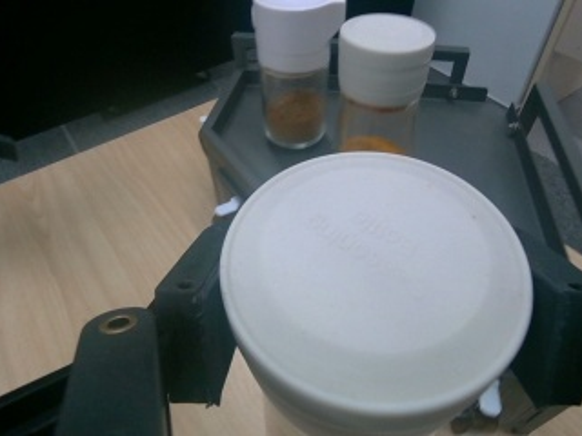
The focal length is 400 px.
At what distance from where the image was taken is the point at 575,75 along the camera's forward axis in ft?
5.59

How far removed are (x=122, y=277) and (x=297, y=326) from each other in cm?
46.7

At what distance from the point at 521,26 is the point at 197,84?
4.731ft

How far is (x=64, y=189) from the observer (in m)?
0.61

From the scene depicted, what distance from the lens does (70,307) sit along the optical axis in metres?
0.47

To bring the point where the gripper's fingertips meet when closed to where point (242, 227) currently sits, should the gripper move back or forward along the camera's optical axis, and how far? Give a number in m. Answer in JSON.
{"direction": "back", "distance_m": 0.026}

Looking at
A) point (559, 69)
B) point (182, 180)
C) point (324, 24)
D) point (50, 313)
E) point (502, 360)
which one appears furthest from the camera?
point (559, 69)

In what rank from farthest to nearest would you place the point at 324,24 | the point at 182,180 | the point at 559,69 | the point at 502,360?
the point at 559,69 > the point at 182,180 > the point at 324,24 > the point at 502,360

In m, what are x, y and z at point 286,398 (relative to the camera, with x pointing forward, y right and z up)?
(0.068, -0.001, -0.031)

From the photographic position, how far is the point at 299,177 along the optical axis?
3.67 inches

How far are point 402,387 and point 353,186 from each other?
0.148 feet

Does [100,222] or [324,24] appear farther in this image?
[100,222]

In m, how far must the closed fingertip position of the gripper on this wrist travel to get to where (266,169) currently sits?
0.29

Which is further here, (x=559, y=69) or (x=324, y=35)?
(x=559, y=69)

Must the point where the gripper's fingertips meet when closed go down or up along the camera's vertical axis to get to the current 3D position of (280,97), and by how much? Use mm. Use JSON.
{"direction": "up", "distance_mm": 117}

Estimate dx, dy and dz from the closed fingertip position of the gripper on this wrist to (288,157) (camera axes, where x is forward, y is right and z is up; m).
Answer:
(0.289, -0.020, 0.068)

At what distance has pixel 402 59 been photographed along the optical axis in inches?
9.37

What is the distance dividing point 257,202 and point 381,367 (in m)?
0.04

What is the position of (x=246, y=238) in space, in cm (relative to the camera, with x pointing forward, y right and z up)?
(8.3, -0.9, -0.4)

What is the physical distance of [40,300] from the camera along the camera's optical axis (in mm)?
477

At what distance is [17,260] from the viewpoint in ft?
1.72

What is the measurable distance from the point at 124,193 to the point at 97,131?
1.30 m

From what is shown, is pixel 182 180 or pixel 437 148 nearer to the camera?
pixel 437 148

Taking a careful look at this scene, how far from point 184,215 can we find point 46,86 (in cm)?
137.0

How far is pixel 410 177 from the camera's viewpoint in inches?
3.58

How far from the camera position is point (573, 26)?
1314 millimetres

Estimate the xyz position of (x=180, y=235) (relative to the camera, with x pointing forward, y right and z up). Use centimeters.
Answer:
(52.9, -14.2, -2.3)
